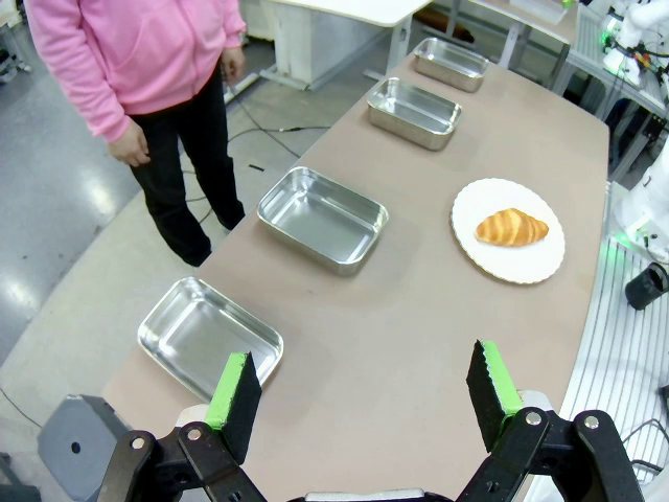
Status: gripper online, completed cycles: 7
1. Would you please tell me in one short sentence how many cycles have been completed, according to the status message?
The gripper has completed 7 cycles.
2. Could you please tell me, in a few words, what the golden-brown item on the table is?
A croissant
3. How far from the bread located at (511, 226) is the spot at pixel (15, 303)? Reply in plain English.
About 211.3 centimeters apart.
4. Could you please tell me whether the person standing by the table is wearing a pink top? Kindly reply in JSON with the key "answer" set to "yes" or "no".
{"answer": "yes"}
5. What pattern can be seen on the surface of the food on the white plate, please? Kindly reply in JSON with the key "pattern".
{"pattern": "striped"}
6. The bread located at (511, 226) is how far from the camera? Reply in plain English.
59.1 centimeters.
